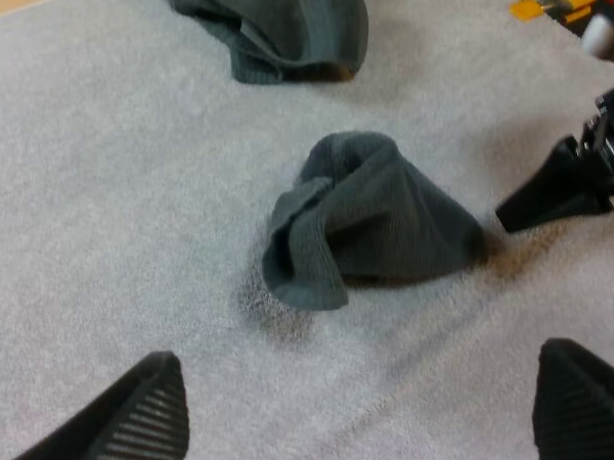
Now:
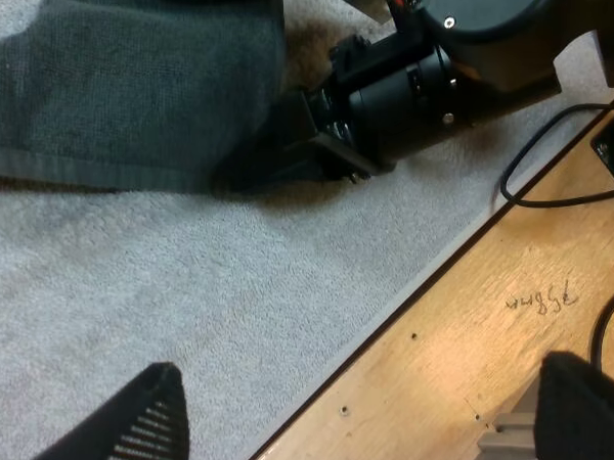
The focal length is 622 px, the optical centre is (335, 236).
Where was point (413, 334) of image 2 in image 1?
out of view
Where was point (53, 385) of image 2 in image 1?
out of view
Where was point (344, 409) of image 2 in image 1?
out of view
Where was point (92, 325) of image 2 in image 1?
out of view
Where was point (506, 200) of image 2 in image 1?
out of view
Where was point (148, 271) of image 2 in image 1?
out of view
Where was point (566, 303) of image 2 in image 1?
out of view
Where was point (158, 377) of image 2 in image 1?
on the gripper
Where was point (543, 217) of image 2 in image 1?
out of view
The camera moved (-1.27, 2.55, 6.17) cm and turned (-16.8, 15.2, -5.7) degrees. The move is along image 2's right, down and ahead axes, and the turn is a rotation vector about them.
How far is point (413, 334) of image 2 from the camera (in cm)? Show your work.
Same point in image 1: out of view, so can't triangulate
Depth by eye ≈ 40.2 cm
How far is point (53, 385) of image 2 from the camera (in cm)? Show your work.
Same point in image 1: out of view, so can't triangulate
Depth by eye ≈ 31.1 cm
